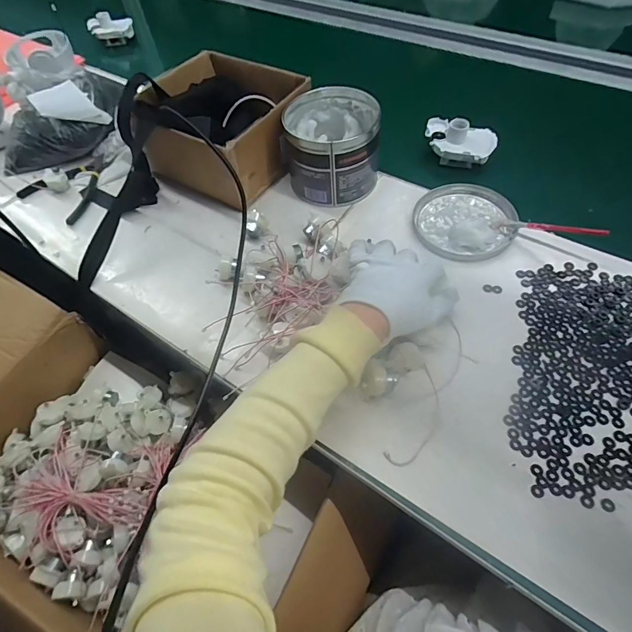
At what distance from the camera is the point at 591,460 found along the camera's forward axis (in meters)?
0.359

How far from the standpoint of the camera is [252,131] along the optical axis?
19.79 inches

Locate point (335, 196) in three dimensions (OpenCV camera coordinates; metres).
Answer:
(0.027, -0.164, 0.546)

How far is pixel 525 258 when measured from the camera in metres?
0.486

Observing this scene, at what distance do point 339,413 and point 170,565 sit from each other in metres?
0.204

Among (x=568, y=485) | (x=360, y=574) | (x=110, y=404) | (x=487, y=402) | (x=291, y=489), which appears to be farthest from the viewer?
(x=110, y=404)

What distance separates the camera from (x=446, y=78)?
128.7 centimetres

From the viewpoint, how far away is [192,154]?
0.570 m

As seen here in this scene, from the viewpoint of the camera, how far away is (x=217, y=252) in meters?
0.524

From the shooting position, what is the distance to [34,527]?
45.1 centimetres

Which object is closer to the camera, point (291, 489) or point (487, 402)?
point (487, 402)

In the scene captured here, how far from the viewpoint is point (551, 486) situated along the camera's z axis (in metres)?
0.348

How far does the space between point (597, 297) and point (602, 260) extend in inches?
2.51

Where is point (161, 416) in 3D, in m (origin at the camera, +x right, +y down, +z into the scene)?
(-0.206, 0.134, 0.531)

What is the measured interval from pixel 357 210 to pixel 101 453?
45.8 centimetres

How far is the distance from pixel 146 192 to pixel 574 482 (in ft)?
2.019

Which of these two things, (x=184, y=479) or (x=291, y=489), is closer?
(x=184, y=479)

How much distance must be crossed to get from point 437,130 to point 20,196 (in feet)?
2.115

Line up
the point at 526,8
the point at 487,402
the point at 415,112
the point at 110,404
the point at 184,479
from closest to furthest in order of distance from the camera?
the point at 184,479 < the point at 487,402 < the point at 110,404 < the point at 526,8 < the point at 415,112

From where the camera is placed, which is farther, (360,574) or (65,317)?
(65,317)

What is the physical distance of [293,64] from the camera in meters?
1.604

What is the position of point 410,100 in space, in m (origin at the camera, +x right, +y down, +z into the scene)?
(0.349, -0.795, 1.472)

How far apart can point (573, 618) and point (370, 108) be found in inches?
22.71
